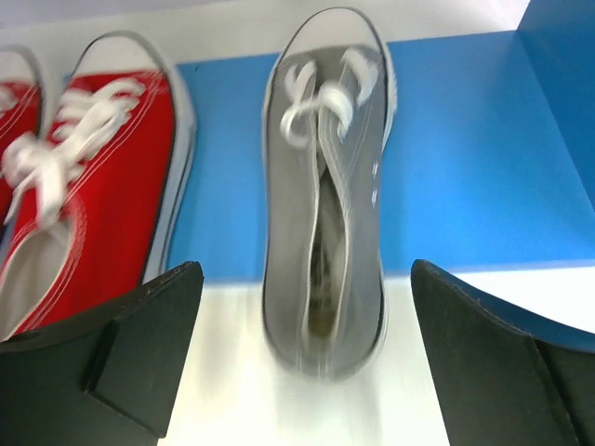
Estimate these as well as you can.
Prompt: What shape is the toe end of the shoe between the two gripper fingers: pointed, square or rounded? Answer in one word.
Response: Rounded

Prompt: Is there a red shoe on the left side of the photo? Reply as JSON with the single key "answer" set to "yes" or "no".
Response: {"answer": "yes"}

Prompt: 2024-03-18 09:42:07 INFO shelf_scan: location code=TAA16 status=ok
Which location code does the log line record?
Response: The code is TAA16

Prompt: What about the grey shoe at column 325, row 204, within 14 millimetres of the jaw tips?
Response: No.

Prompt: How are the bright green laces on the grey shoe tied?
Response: The laces on the grey shoe are white, not green.

